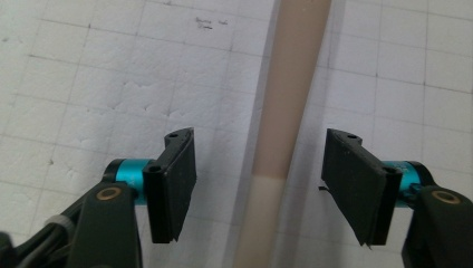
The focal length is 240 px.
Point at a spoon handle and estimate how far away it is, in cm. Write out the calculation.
Location: (285, 112)
Edges: (259, 129), (297, 137)
Size in pixels = √((297 − 259)² + (137 − 129)²) = 39 px
Physical size ≈ 1.5 cm
Distance from the camera = focal length × physical size / size in pixels = 240 × 1.5 / 39 = 9.2 cm
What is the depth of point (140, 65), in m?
0.12
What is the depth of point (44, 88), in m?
0.11
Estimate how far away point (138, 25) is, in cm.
12.0
